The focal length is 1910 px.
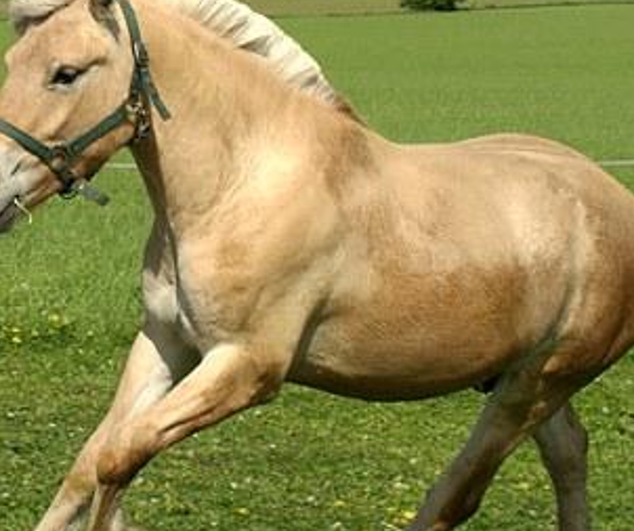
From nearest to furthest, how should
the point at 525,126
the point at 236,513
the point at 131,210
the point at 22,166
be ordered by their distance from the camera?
the point at 22,166
the point at 236,513
the point at 131,210
the point at 525,126

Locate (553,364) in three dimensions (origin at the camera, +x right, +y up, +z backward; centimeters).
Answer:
(96, -40, -778)

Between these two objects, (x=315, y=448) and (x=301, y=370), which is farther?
(x=315, y=448)

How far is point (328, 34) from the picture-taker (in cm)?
7023

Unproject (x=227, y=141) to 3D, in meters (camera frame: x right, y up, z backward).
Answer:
(-0.33, 0.46, -7.03)

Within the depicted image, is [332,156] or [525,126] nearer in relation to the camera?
[332,156]

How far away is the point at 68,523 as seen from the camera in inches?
284

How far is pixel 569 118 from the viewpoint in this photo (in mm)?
41874

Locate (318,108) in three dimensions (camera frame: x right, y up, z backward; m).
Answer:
(0.00, 0.60, -7.27)

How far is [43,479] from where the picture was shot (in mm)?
10236

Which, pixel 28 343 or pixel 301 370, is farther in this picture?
pixel 28 343

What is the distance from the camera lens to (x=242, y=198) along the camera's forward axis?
6.98m

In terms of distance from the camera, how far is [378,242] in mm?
7224

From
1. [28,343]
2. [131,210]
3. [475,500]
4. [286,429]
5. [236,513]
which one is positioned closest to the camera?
[475,500]

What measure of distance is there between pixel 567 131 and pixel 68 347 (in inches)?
1015

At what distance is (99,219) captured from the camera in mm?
22587

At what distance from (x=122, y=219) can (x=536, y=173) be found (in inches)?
600

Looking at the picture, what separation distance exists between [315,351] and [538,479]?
156 inches

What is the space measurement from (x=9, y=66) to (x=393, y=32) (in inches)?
2585

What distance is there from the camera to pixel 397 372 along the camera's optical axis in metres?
7.38

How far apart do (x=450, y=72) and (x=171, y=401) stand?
160 feet

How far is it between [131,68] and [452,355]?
66.6 inches

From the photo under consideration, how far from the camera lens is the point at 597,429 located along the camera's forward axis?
1204 centimetres
